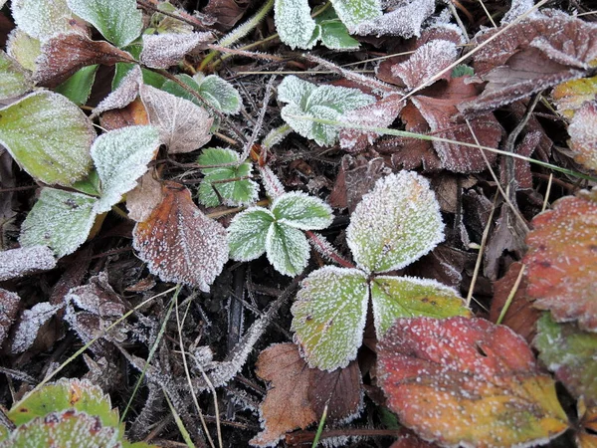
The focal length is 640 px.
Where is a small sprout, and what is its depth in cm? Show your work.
Pixel: (279, 231)
Edge pixels: (230, 250), (330, 211)
Span in the image = sqrt((330 - 230)**2 + (250 - 211)**2) = 107 px
Real span ~ 5.1 cm
Depth = focal length * real span / span in the image = 640 * 5.1 / 107 = 30.5 cm
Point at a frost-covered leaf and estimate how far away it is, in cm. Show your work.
Pixel: (181, 241)
Edge pixels: (158, 205), (210, 284)
Span in the image = sqrt((210 - 158)**2 + (284 - 205)**2) = 95 px
Real span ~ 4.4 cm
Depth = focal length * real span / span in the image = 640 * 4.4 / 95 = 29.6 cm
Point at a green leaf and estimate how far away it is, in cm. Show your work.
Pixel: (330, 316)
Edge pixels: (321, 368), (339, 268)
Span in the image = sqrt((339 - 321)**2 + (368 - 268)**2) = 102 px
Real span ~ 4.6 cm
Depth = focal length * real span / span in the image = 640 * 4.6 / 102 = 28.9 cm
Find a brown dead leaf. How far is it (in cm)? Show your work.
Pixel: (74, 57)
Edge pixels: (36, 66), (127, 53)
Span in the image = sqrt((127 - 36)**2 + (66 - 53)**2) = 92 px
Real span ~ 4.6 cm
Depth = focal length * real span / span in the image = 640 * 4.6 / 92 = 32.0 cm
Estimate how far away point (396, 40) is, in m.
0.349
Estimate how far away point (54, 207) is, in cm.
31.2
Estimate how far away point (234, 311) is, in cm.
31.7
